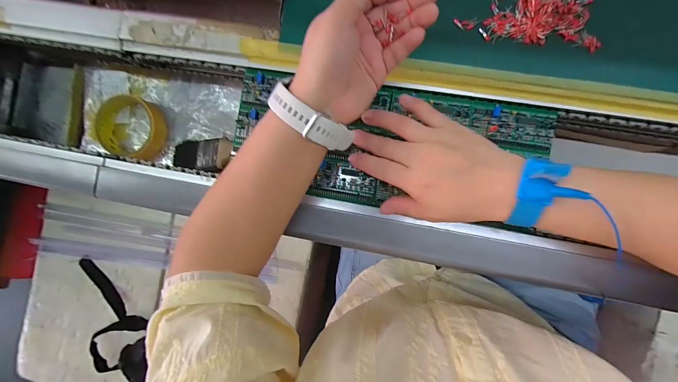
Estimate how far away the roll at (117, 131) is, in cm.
43.0
